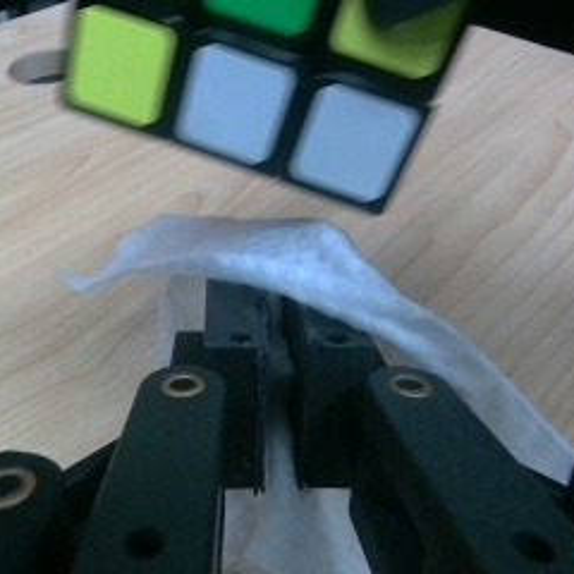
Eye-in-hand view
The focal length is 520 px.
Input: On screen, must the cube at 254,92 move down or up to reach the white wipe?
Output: down
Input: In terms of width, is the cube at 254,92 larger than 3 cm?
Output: no
